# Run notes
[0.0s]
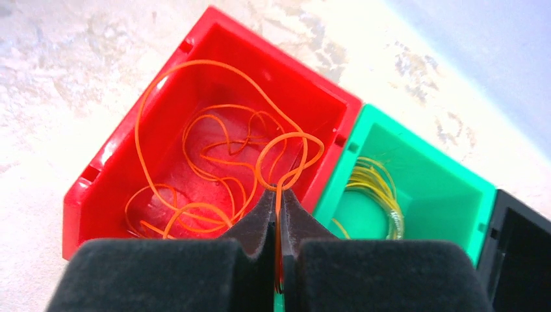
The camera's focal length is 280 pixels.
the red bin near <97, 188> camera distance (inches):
5.9
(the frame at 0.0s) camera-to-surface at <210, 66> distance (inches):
7.7
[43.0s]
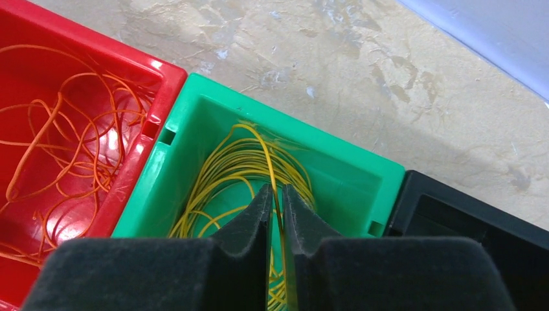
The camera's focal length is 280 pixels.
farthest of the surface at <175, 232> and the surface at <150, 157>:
surface at <175, 232>
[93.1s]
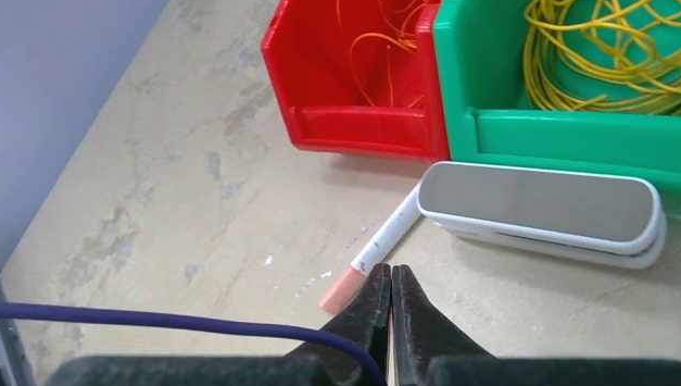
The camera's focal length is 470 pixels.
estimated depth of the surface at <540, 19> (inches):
9.3
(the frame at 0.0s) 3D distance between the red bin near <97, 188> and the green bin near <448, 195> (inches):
9.8
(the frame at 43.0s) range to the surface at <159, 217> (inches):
6.0
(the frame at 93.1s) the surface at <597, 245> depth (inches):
6.5
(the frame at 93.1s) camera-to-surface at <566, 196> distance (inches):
7.1
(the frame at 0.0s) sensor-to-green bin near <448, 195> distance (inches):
9.1
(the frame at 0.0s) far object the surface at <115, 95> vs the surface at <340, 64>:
surface at <340, 64>
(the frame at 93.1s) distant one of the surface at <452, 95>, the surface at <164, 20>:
surface at <164, 20>
